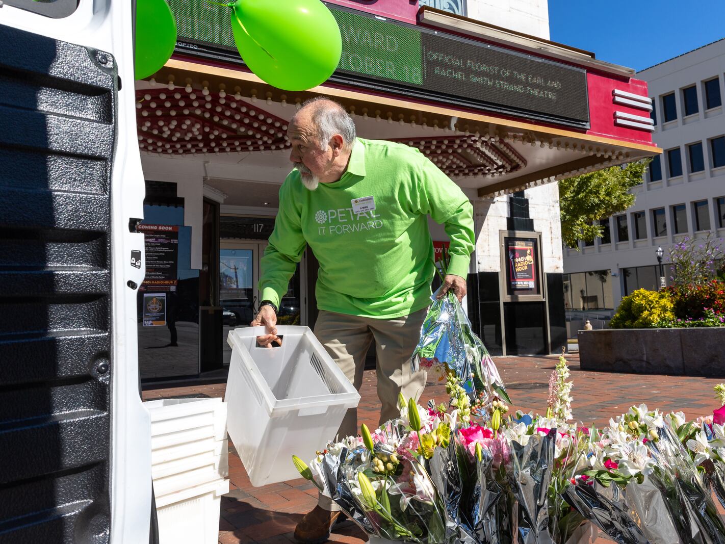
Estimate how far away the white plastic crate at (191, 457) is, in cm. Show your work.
Opposite edges: (184, 398), (184, 499)
Real span ≈ 35.4 cm
Apparent span = 499 - 398 = 101 px
Focal length ≈ 560 px
Depth = focal length * real span / apparent span = 560 * 35.4 / 101 = 196.3 cm
